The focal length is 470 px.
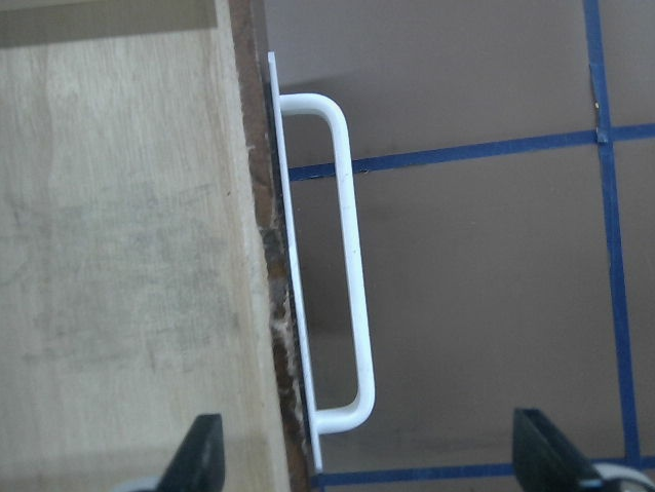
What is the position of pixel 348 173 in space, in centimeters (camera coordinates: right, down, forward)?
(1.0, -3.5, 22.5)

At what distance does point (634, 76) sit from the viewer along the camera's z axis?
1.065ft

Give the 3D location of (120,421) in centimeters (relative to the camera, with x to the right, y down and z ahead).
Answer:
(-11.1, 9.5, 25.7)

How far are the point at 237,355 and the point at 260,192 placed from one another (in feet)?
0.336

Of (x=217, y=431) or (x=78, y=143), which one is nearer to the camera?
(x=217, y=431)

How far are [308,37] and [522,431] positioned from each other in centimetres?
30.6

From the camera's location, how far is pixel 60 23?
249mm

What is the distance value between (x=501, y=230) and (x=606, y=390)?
0.140 metres

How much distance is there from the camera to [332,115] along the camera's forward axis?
22.2 cm

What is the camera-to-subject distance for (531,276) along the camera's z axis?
34.3cm

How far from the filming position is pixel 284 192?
212 mm

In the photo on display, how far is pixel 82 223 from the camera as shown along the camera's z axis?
255 millimetres

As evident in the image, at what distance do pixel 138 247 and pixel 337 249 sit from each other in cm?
15.2

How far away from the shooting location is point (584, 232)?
336 mm

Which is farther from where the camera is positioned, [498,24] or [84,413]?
[498,24]

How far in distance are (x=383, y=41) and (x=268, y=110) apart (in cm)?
18.7

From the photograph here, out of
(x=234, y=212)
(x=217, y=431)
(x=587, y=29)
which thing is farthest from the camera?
(x=587, y=29)

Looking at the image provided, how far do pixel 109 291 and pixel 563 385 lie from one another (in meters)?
0.314

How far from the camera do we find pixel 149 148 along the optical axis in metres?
0.250

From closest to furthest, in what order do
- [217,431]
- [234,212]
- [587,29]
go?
[217,431] → [234,212] → [587,29]

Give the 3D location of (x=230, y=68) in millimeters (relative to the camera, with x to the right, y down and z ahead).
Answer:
(-39, -71, 190)

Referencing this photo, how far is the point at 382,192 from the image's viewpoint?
353 mm

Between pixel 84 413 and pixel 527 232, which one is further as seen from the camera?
pixel 527 232
